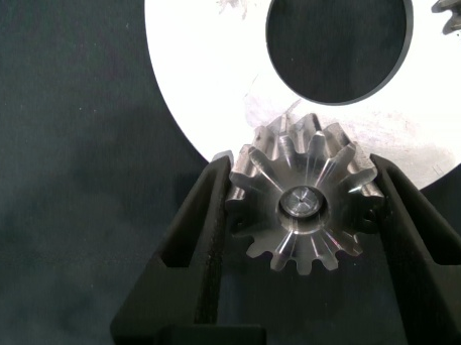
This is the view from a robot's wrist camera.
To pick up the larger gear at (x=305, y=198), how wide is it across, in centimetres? 4.7
